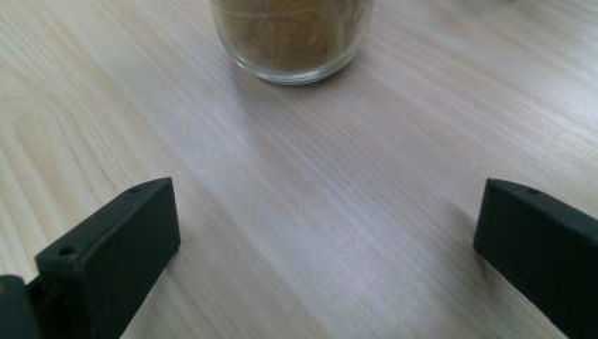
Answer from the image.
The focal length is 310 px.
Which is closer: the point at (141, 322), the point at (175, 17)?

The point at (141, 322).

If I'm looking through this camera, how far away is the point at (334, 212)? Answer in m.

0.086 m.

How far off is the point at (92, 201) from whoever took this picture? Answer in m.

0.088 m.

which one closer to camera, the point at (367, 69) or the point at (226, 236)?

The point at (226, 236).

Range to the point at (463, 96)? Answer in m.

0.105 m.

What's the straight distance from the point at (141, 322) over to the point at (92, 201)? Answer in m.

0.038 m.

